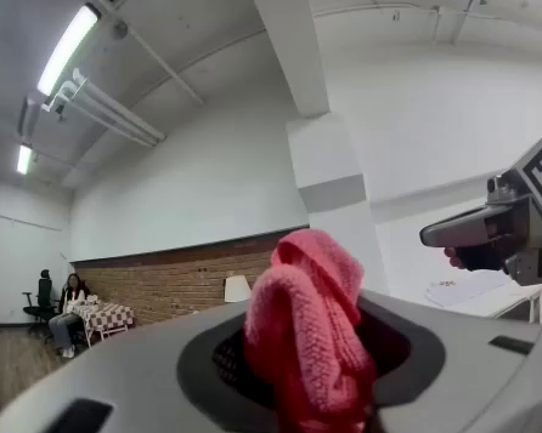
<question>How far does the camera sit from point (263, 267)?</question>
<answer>145.7 centimetres</answer>
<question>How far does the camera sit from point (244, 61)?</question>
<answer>148.2 centimetres</answer>
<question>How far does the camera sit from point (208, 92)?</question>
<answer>181.4 centimetres</answer>
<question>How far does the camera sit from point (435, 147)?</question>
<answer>97.3 centimetres</answer>
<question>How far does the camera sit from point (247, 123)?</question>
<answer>159.7 centimetres</answer>
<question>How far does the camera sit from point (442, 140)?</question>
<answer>95.2 centimetres</answer>
